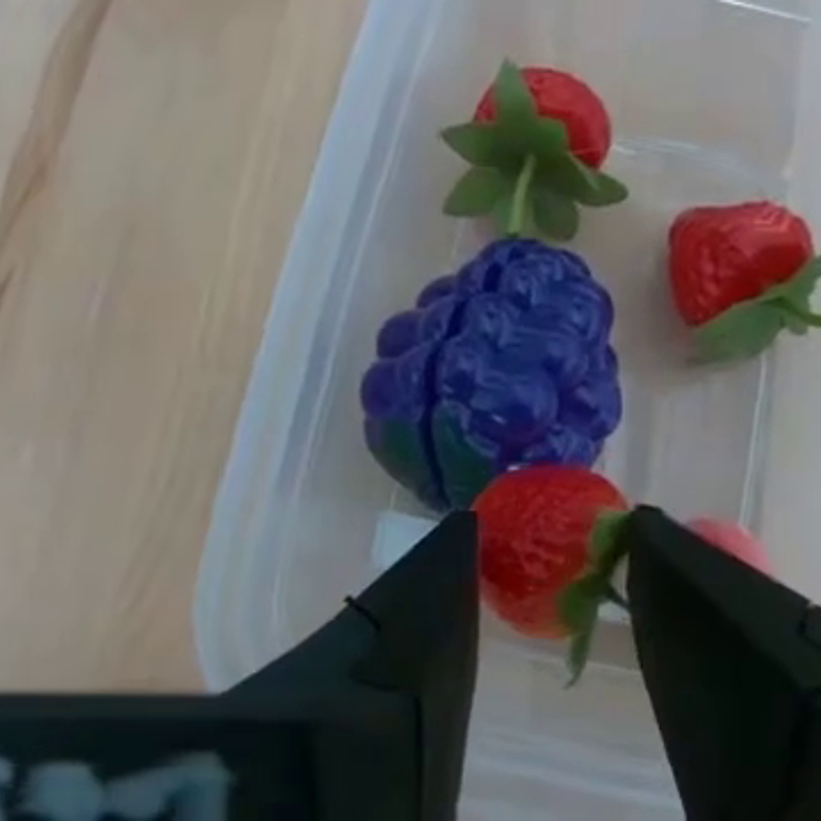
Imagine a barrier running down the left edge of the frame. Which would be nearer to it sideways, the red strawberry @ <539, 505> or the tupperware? the red strawberry
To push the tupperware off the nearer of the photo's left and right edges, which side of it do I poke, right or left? left
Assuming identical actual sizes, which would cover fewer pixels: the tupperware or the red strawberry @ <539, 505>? the tupperware
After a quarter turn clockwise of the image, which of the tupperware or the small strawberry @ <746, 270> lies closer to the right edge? the tupperware
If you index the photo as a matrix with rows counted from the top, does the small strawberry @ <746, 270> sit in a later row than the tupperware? yes
